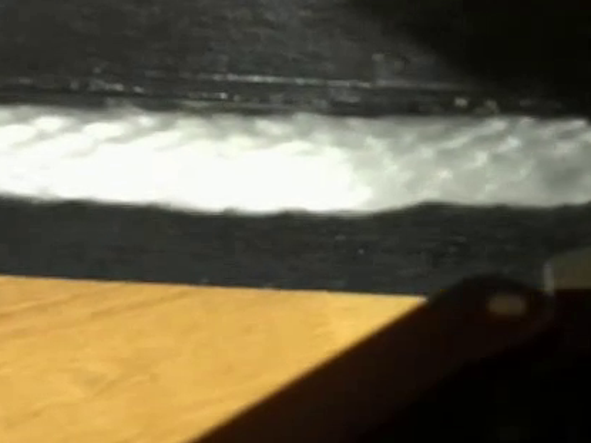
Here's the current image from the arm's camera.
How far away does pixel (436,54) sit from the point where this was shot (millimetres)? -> 163
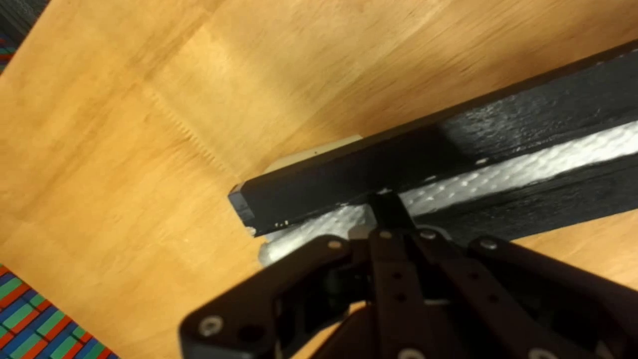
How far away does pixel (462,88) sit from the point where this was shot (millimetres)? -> 199
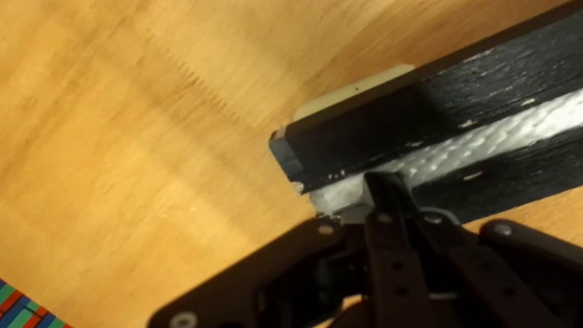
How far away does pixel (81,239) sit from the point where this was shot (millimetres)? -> 281
